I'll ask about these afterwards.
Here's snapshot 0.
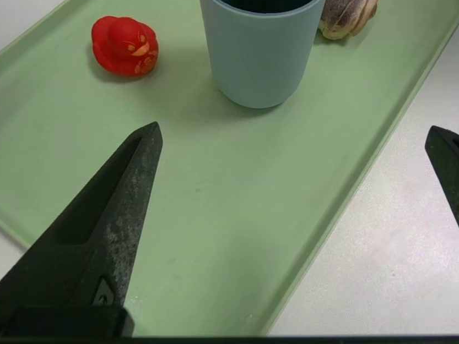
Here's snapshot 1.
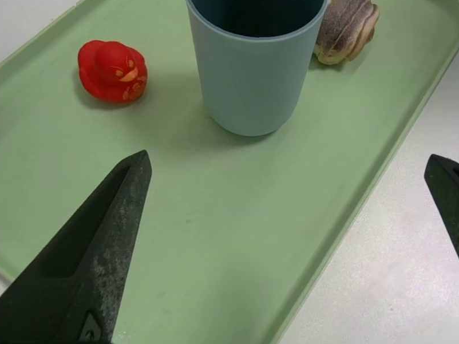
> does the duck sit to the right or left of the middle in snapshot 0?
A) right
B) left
B
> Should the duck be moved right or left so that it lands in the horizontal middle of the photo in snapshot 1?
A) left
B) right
B
